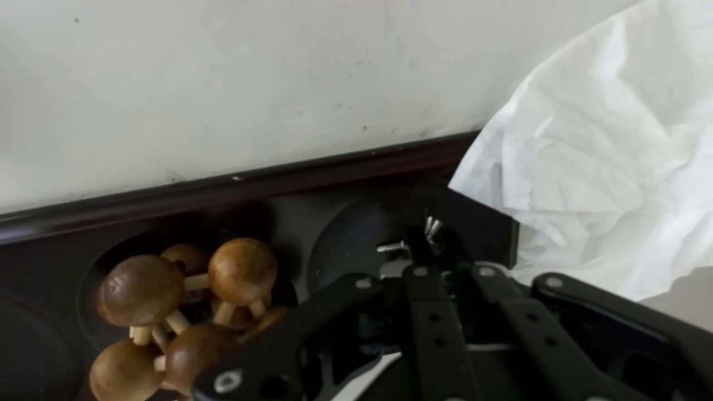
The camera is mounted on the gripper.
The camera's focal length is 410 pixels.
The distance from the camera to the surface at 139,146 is 15.1 centimetres.
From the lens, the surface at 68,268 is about 15.9 centimetres away.
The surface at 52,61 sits 13.3 centimetres from the camera.
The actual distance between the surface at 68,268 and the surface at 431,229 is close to 14.6 centimetres.
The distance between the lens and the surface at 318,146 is 16.2 centimetres.
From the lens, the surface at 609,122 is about 16.1 centimetres away.
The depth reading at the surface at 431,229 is 17.7 centimetres.
